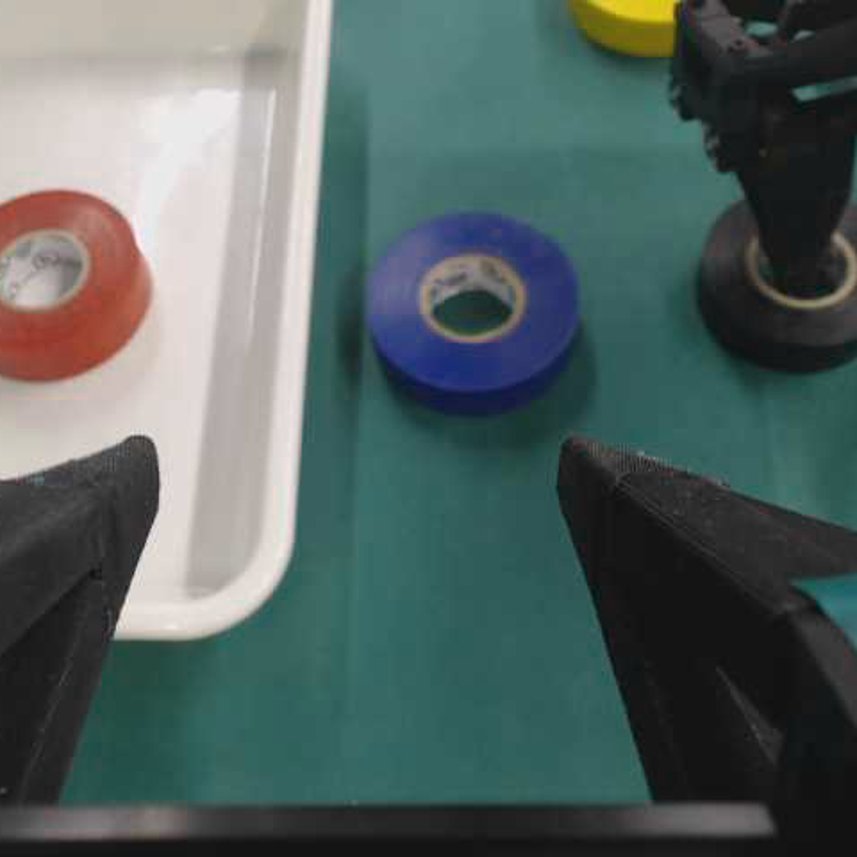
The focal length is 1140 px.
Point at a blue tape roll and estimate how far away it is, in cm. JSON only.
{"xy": [488, 374], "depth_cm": 38.3}
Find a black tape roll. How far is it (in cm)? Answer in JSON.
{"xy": [797, 334], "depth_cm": 37.8}
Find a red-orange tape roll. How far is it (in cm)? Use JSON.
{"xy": [47, 284], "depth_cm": 43.1}
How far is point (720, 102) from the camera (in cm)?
30.7
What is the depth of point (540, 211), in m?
0.435
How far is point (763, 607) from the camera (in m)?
0.098
